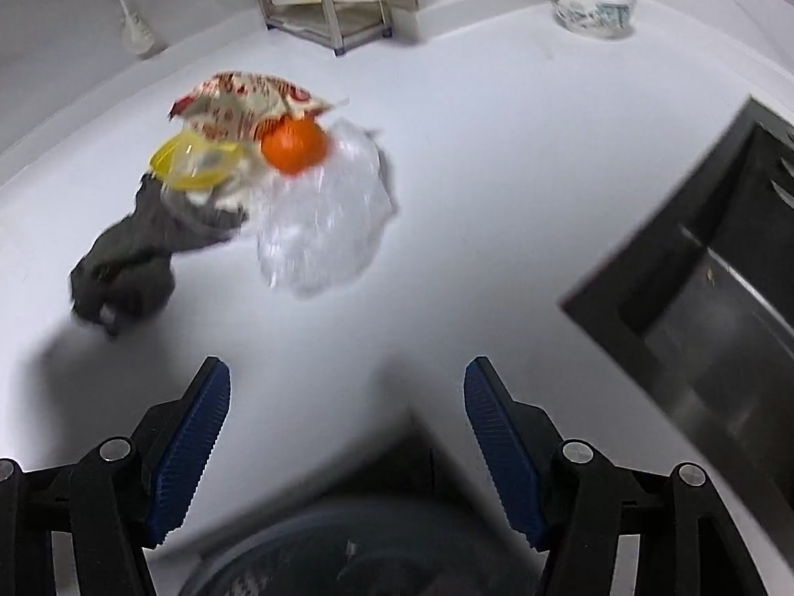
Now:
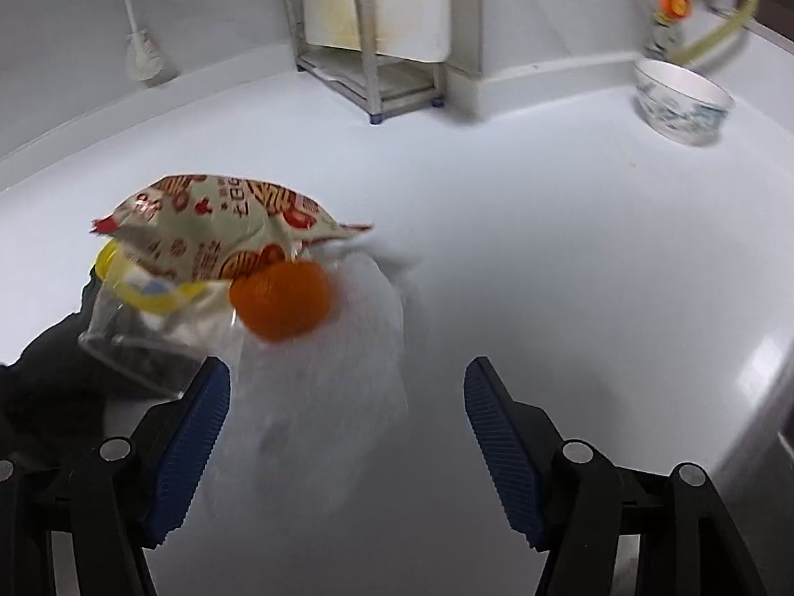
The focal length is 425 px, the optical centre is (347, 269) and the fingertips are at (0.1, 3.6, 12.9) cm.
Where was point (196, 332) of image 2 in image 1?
[233, 200]
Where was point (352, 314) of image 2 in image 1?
[345, 153]
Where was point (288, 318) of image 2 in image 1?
[302, 152]
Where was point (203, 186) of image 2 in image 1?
[240, 78]
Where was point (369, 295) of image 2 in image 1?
[353, 141]
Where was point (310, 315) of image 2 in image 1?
[317, 152]
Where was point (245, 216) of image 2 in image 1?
[267, 95]
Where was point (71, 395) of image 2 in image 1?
[140, 259]
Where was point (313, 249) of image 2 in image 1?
[312, 116]
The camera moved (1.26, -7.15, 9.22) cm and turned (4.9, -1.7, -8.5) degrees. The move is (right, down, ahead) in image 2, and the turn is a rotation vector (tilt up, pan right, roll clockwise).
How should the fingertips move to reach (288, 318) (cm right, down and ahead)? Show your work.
Match in image 1: (302, 152)
Lens distortion: small
Without the rotation = (302, 152) rotated by (-4.9, 1.7, 8.5) degrees = (330, 186)
Shift in y = 186 − 318 = -132 px
Pixels from centre = 186 − 269 = -83 px
Depth = (focal length × move down − pixels from centre × move ahead) ÷ shift = (425 × (-7.15) − (-83) × 9.22) ÷ (-132) = (-3038.75 − (-765.26)) ÷ (-132) = -2273.49 ÷ (-132) = 17.2 cm
Right of the camera = (x − centre x) × depth ÷ focal length = (288 − 347) × 17.2 ÷ 425 = -2.4 cm
Down from the camera = (y − centre y) × depth ÷ focal length = (318 − 269) × 17.2 ÷ 425 = 2.0 cm
From the fingertips = (right, down, depth) − fingertips = (-2.4, 2.0, 17.2) − (0.1, 3.6, 12.9) = (-2.5, -1.6, 4.3) cm
Is that point where the fingertips would close? no
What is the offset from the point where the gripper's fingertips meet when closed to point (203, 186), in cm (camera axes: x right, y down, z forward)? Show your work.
Match in image 1: (240, 78)
Lens distortion: significant, but it mostly cancels in the depth
Without the rotation = (240, 78) rotated by (-4.9, 1.7, 8.5) degrees = (282, 109)
Shift in x = 282 − 203 = 79 px
Pixels from centre = 282 − 347 = -65 px
Depth = (focal length × move right − pixels from centre × move ahead) ÷ shift = (425 × 1.26 − (-65) × 9.22) ÷ 79 = (535.5 − (-599.3)) ÷ 79 = 1134.8 ÷ 79 = 14.4 cm
Right of the camera ≈ -5.1 cm
Down from the camera ≈ -2.9 cm
From the fingertips = (right, down, depth) − fingertips = (-5.1, -2.9, 14.4) − (0.1, 3.6, 12.9) = (-5.2, -6.5, 1.5) cm
Is that point where the fingertips would close? no
